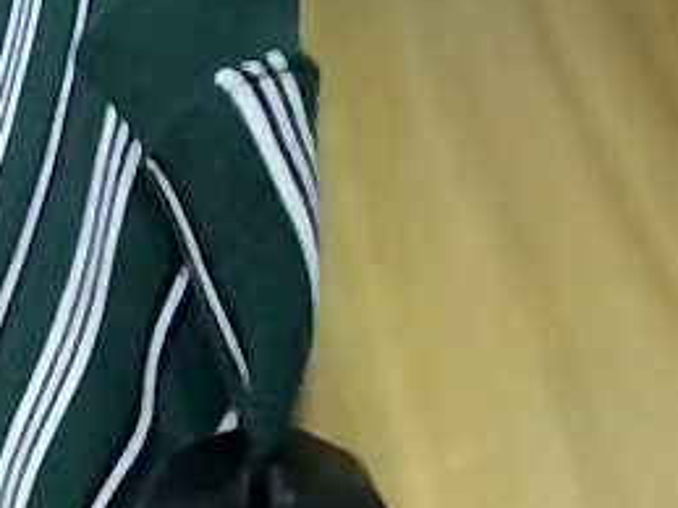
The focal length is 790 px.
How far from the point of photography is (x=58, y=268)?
13.1cm

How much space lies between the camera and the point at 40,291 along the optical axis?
131mm

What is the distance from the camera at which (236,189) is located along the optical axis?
4.09 inches

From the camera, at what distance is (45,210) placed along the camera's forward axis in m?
0.140

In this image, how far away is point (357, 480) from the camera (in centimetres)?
7.7

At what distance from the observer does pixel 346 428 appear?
126mm

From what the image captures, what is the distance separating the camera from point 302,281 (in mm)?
102

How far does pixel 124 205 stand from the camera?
0.429 ft

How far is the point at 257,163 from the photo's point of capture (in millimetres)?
104
